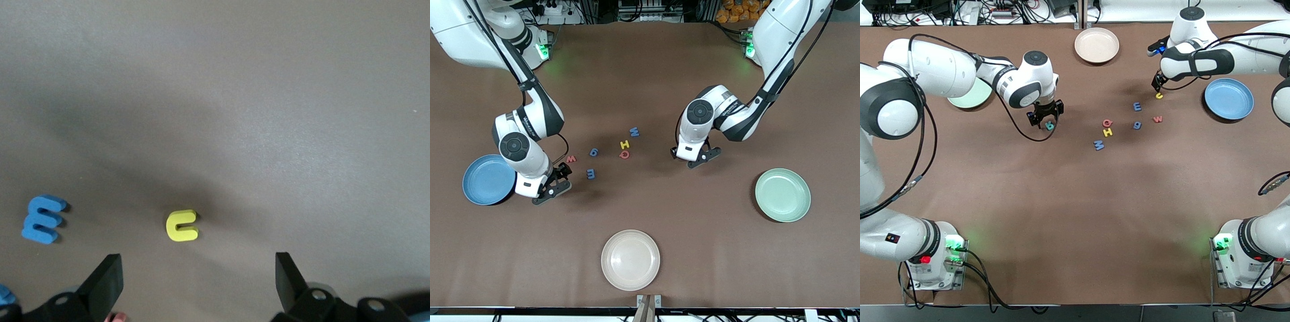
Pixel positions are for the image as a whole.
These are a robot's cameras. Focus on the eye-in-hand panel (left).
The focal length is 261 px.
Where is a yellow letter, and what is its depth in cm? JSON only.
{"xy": [182, 225], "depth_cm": 21.2}
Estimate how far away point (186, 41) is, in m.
0.19
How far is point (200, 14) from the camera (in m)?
0.19
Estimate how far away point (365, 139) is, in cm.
20.9
